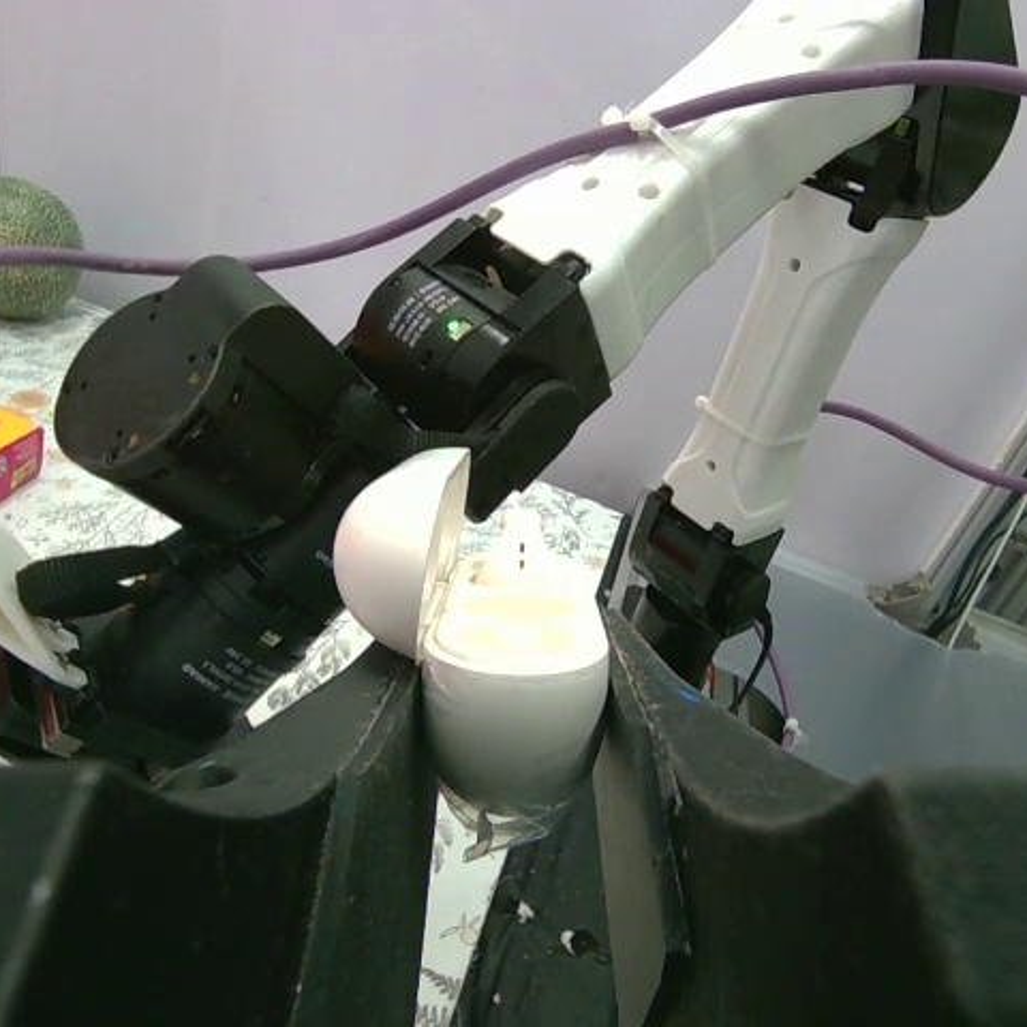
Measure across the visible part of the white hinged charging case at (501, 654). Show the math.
True size: about 5.2 cm
Edge pixels: (398, 467), (574, 785)
Apparent size = sqrt((574 - 398)^2 + (785 - 467)^2) = 363 px
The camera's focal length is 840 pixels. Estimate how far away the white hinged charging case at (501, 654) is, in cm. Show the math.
Depth = focal length * true size / apparent size = 840 * 5.2 / 363 = 12.0 cm
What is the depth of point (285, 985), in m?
0.066
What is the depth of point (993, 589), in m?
0.855
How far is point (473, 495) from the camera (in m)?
0.271
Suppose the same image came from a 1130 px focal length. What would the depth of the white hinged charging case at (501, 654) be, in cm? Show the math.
Depth = focal length * true size / apparent size = 1130 * 5.2 / 363 = 16.2 cm
